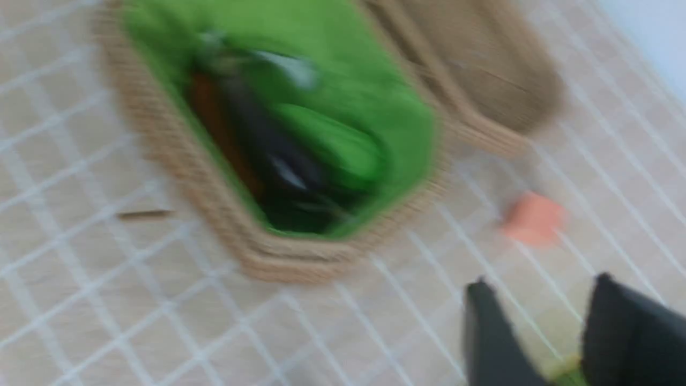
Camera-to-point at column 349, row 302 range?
42.1 cm.
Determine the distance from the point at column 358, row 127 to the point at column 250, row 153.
8.9 cm.
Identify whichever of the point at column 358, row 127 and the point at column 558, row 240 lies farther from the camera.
The point at column 558, row 240.
